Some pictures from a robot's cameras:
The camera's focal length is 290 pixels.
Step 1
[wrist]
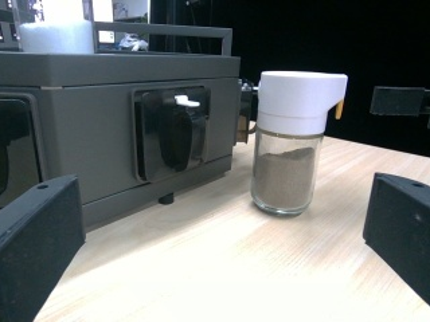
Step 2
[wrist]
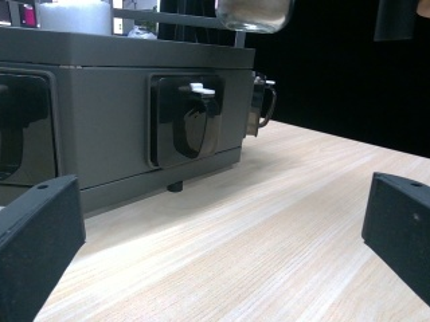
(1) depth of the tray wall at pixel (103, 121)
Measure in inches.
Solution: 8.1 inches or so.
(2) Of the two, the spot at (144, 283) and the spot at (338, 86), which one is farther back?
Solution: The spot at (338, 86) is further away.
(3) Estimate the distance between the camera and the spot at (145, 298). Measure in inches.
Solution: It's 6.3 inches away.
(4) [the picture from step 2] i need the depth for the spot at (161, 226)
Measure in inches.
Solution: Close to 9.0 inches.
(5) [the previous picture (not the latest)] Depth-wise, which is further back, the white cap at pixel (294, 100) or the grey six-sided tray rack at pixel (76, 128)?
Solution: It's the white cap.
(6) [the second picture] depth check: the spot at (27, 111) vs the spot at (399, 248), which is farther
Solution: Probably the spot at (27, 111).
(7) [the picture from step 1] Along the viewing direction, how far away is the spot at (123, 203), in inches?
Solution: Depth: 9.7 inches.
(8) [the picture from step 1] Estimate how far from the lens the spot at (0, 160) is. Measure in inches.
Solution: Somewhere near 7.3 inches.
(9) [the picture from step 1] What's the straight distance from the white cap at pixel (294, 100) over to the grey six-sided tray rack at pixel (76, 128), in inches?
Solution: About 6.3 inches.
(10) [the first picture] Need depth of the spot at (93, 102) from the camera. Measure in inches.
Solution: Maybe 7.9 inches.
